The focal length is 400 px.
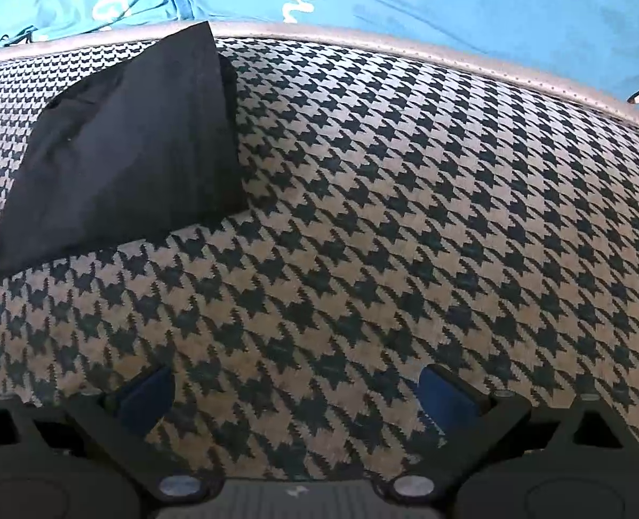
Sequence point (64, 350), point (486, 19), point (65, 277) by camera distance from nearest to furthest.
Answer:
1. point (64, 350)
2. point (65, 277)
3. point (486, 19)

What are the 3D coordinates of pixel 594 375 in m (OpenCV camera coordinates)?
(0.135, 0.054, 0.154)

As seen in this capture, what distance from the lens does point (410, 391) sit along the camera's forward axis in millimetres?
158

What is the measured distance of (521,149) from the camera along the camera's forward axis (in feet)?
0.845

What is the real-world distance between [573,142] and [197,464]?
0.337 meters

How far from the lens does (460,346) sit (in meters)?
0.170

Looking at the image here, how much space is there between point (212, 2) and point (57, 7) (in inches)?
11.87

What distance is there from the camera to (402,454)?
0.141 meters

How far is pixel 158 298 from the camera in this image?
0.189 meters

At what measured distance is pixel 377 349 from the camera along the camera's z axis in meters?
0.170

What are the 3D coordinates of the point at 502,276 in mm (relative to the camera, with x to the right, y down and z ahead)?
(96, 8, 193)

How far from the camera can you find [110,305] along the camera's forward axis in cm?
18.6

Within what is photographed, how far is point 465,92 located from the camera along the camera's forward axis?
306mm

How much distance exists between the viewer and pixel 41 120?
274 millimetres

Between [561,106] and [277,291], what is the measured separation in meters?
0.321

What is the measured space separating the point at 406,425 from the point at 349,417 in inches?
0.93

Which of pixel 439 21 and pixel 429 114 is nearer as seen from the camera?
pixel 429 114

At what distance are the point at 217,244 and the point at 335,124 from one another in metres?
0.125

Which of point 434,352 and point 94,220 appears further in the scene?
point 94,220

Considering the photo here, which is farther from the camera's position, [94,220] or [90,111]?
[90,111]

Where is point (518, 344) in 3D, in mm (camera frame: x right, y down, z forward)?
(95, 39, 169)

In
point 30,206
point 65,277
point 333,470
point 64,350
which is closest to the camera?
point 333,470

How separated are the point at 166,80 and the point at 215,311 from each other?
0.185 metres
